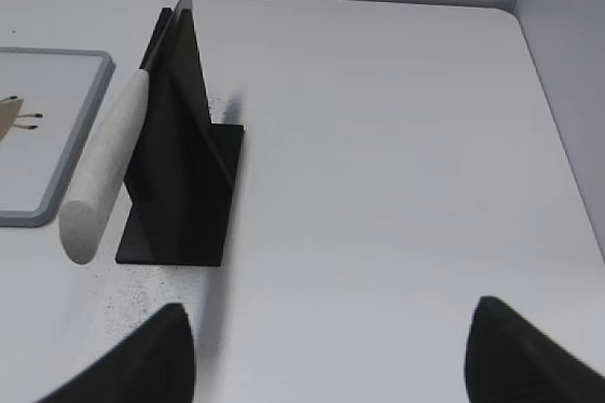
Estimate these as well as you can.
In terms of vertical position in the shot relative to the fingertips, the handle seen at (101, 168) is further up.
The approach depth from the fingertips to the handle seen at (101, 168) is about 0.16 m.
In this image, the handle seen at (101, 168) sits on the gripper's left.
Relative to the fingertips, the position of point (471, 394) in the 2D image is lower.
